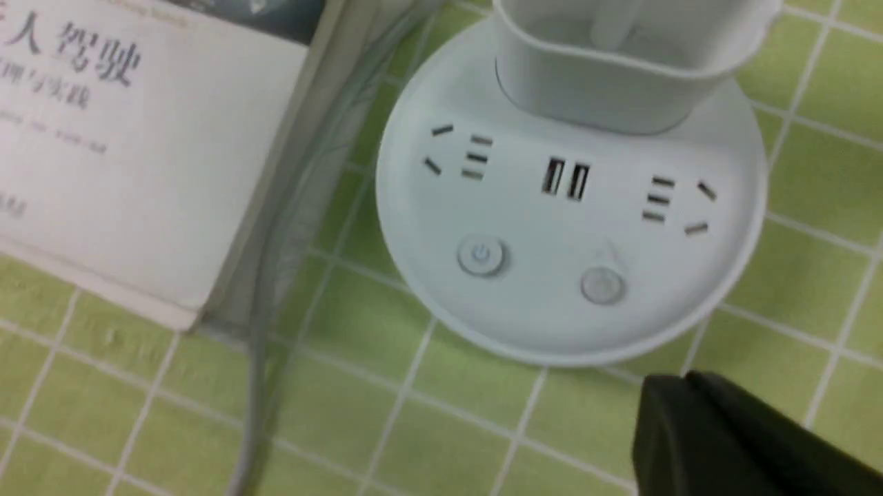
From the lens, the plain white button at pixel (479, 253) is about 21 centimeters away.
